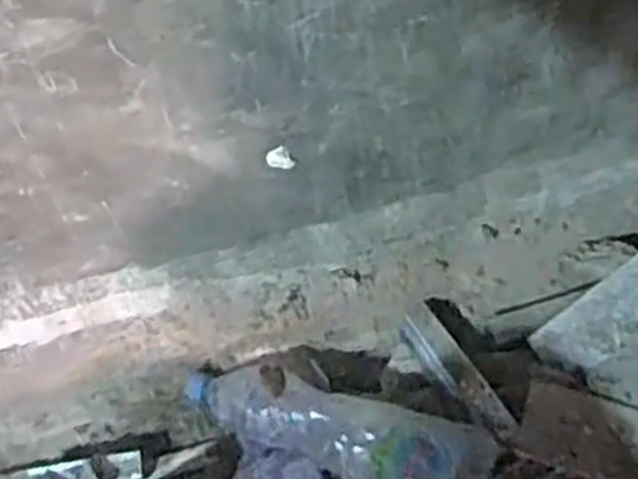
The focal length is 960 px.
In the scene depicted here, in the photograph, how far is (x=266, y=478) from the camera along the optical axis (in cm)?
103.1

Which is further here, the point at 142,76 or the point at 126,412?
the point at 126,412

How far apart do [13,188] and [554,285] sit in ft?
2.208

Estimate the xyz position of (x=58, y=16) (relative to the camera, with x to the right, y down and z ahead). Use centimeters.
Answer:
(-15.5, -13.3, 56.9)

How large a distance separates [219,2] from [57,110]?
135mm

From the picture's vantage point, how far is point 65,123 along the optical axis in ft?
2.144

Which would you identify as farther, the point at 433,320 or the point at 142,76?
the point at 433,320

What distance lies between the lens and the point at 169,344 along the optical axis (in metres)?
1.017

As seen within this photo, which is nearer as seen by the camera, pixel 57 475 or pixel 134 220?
pixel 134 220

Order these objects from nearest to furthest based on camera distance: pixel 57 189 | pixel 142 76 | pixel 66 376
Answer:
pixel 142 76
pixel 57 189
pixel 66 376

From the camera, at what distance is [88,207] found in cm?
74.0

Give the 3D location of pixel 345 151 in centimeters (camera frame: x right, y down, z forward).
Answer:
(2.1, -7.0, 77.3)

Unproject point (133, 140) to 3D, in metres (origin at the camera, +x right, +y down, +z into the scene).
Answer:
(-0.134, -0.072, 0.693)

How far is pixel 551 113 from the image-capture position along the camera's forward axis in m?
0.824

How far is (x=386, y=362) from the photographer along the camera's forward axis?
1.126m

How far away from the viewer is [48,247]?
77.0 centimetres

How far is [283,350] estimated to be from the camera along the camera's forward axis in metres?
1.100

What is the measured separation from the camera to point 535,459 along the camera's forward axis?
3.349ft

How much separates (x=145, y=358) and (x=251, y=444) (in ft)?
0.486

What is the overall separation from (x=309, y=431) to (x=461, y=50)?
472 millimetres

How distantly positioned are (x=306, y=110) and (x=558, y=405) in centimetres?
49.7

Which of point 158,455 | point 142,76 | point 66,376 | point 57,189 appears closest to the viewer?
point 142,76

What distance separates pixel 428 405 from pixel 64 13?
0.695 meters
